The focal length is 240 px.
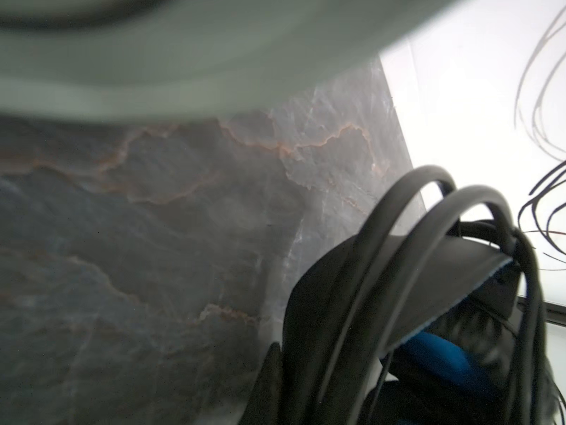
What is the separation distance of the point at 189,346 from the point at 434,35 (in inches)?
9.98

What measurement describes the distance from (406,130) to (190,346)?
0.28 m

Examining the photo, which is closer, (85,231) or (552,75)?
(85,231)

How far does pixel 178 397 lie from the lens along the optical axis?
0.08 meters

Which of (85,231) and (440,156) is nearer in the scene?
(85,231)

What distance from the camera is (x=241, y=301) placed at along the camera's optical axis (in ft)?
0.30

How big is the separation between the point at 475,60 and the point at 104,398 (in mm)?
288

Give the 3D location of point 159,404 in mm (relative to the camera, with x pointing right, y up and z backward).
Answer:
(-37, -54, -72)

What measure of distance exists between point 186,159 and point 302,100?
2.47 inches

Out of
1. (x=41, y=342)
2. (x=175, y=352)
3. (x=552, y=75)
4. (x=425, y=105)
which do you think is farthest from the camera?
(x=425, y=105)

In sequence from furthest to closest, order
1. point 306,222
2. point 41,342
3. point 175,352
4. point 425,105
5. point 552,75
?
point 425,105
point 552,75
point 306,222
point 175,352
point 41,342

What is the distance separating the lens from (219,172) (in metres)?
0.08

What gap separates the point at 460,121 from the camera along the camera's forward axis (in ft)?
0.76

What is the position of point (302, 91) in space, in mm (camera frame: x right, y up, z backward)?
(9, 51, -107)

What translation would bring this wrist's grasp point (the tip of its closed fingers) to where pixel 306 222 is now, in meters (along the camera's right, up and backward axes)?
(0.009, 0.047, -0.026)

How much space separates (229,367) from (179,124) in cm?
8.2

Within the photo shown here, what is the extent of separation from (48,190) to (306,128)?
0.306 feet

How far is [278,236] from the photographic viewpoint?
0.10 meters

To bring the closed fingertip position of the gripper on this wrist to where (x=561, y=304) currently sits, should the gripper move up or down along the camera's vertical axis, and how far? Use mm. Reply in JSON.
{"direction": "down", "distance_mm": 111}

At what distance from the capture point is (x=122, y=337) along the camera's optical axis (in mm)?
64

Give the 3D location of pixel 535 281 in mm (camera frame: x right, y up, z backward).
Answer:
(111, -28, -100)

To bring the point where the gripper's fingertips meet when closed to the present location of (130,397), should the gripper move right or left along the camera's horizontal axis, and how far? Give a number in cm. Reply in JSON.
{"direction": "left", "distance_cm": 4.5}

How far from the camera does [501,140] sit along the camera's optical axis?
0.23 meters

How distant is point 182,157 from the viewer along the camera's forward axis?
7.3 centimetres

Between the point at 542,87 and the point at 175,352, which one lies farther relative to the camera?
the point at 542,87

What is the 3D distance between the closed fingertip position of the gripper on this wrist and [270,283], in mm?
27

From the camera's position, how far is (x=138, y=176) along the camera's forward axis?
65 mm
